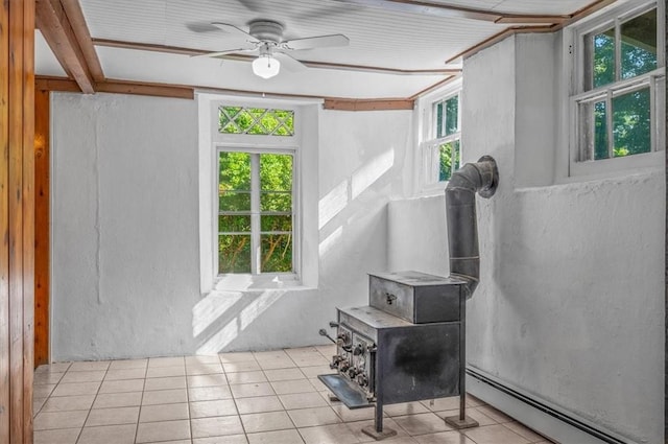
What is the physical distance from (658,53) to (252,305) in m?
3.87

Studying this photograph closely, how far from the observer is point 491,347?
3559mm

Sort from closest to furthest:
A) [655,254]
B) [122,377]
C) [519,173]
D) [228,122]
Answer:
[655,254] < [519,173] < [122,377] < [228,122]

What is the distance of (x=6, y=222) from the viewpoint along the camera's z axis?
173 cm

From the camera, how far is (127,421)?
332 cm

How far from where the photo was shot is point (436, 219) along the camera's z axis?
4402mm

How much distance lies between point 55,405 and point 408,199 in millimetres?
3439

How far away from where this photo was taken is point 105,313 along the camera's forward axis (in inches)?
185

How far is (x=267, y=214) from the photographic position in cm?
545

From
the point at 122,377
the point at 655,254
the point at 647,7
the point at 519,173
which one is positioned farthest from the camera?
the point at 122,377

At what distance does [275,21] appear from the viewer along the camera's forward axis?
3.26m

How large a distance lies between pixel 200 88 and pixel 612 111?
348 centimetres

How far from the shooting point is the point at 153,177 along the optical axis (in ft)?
15.8

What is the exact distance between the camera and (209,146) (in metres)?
5.16

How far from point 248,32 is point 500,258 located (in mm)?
2233

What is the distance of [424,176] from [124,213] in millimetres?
2947

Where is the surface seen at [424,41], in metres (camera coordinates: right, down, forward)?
(0.63, -1.26, 3.61)

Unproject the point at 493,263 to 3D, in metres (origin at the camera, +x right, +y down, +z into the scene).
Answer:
(1.09, 0.29, 3.55)

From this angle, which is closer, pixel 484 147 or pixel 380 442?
pixel 380 442

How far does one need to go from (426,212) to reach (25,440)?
3.41 m

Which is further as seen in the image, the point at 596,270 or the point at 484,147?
the point at 484,147

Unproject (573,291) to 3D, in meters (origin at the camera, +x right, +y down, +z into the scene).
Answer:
(1.32, 0.39, 2.84)
